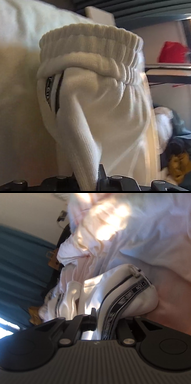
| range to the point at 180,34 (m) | 1.48 |
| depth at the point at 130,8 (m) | 1.52 |
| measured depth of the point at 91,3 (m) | 1.63 |
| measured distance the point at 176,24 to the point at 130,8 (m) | 0.40 |
